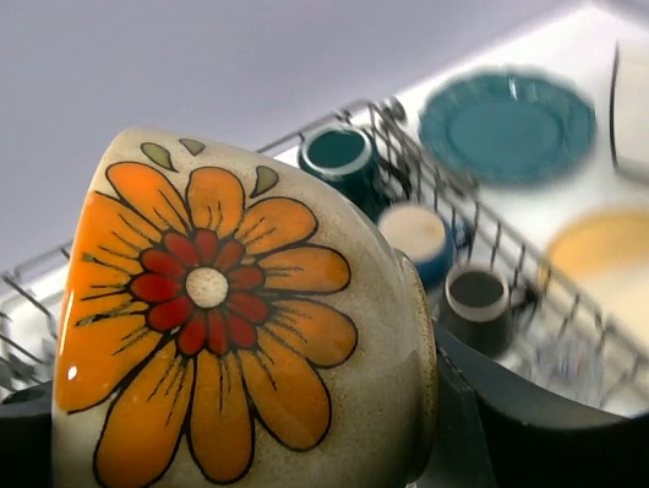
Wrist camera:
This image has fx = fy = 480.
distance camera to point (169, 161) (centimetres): 9.0
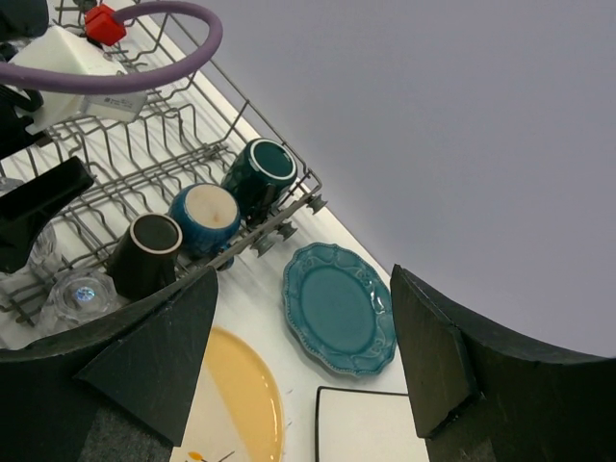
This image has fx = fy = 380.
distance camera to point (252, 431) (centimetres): 39.9
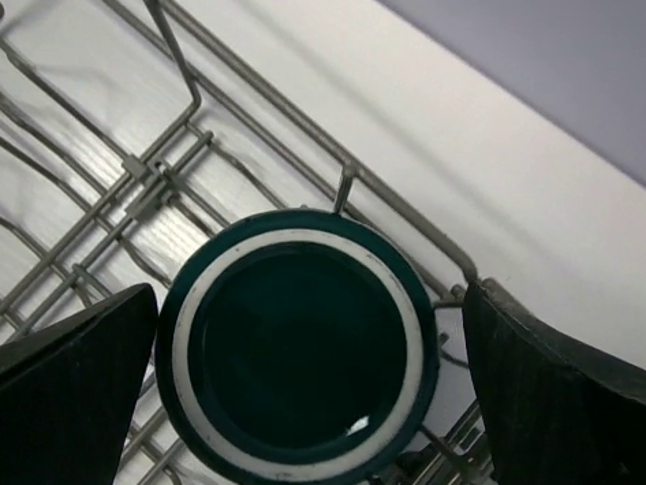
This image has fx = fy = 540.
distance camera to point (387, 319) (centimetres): 14.7
